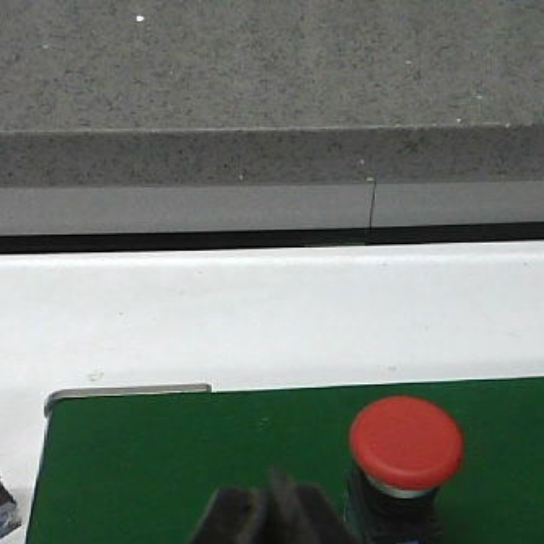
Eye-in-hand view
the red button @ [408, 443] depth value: 28 cm
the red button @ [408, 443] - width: 4 cm
